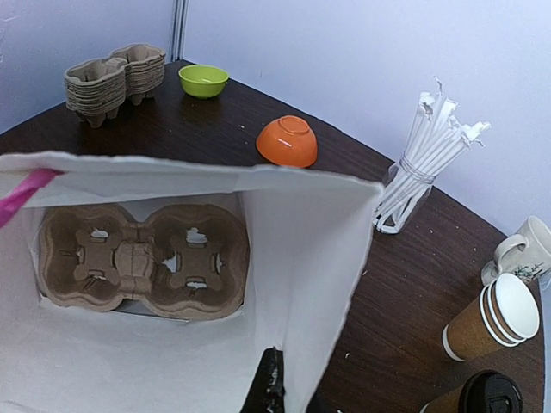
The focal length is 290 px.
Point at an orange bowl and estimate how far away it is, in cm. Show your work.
Position in the image: (286, 142)
Endpoints: (256, 141), (316, 141)
Size in the image = 316 - 256 = 60 px
Real size: about 10.7 cm
Distance from the camera = focal length * real size / size in the image = 290 * 10.7 / 60 = 51.7 cm
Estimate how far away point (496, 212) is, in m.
0.546
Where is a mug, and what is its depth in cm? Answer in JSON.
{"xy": [523, 255], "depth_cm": 34.0}
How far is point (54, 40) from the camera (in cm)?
43.5
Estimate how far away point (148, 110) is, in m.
0.535
